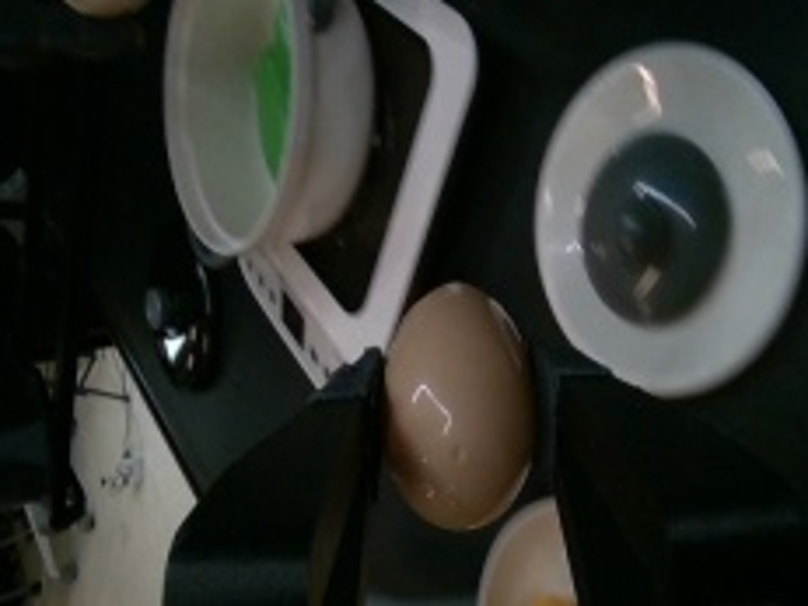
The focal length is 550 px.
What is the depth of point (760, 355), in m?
0.189
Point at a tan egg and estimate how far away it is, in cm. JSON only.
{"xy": [459, 376], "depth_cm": 11.4}
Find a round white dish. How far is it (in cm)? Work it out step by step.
Location: (697, 96)
Edges: (536, 218), (806, 218)
Span in pixels = 806 - 536 = 270 px
Real span ≈ 9.6 cm
Depth = focal length × real span / span in pixels = 550 × 9.6 / 270 = 19.6 cm
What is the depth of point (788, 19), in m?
0.181
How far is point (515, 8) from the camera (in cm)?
25.0
